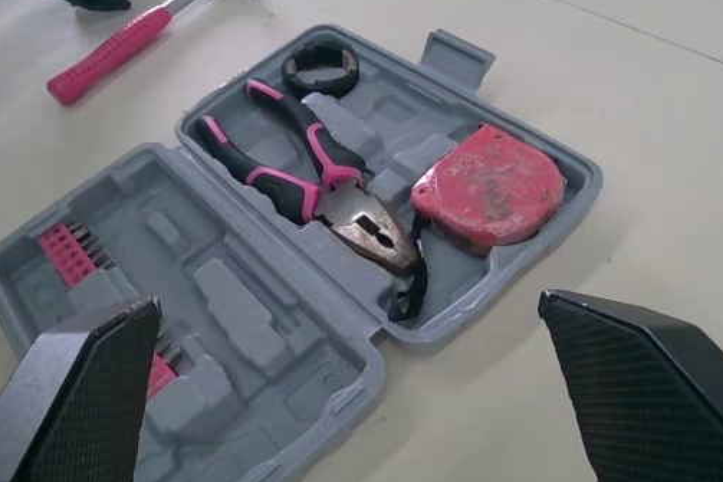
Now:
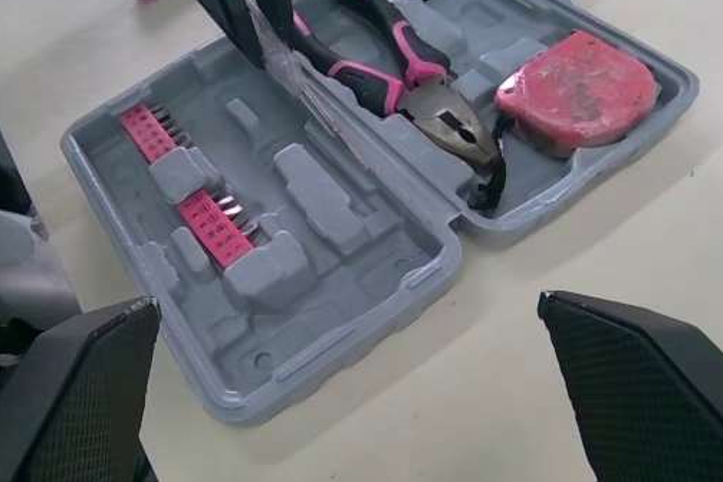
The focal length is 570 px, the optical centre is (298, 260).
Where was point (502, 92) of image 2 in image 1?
[416, 192]
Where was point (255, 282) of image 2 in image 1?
[177, 417]
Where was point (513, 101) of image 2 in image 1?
[427, 202]
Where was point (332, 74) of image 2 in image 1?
[250, 181]
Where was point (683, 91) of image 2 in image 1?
[588, 183]
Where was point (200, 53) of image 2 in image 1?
[119, 167]
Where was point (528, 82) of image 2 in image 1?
[440, 181]
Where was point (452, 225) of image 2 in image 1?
[373, 339]
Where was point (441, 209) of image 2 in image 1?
[363, 322]
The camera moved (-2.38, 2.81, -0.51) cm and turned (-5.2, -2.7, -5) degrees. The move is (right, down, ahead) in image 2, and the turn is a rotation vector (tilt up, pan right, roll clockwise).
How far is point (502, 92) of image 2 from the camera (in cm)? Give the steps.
Match in image 1: (416, 192)
Lens distortion: small
With the camera's turn undone = (416, 192) rotated by (5.2, 2.7, 5) degrees = (454, 150)
Shift in y = 150 - 92 = 58 px
Pixels from centre = 150 - 260 = -110 px
Depth = (focal length * move down - pixels from centre * move ahead) / shift = (570 * 2.81 - (-110) * (-0.51)) / 58 = (1601.7 - 56.1) / 58 = 1545.6 / 58 = 26.6 cm
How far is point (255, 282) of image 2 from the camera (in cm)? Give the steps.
Match in image 1: (177, 417)
Lens distortion: small
With the camera's turn undone = (177, 417) rotated by (5.2, 2.7, 5) degrees = (196, 352)
Shift in y = 352 - 282 = 70 px
Pixels from centre = 352 - 260 = 92 px
Depth = (focal length * move down - pixels from centre * move ahead) / shift = (570 * 2.81 - 92 * (-0.51)) / 70 = (1601.7 - (-46.92)) / 70 = 1648.62 / 70 = 23.6 cm
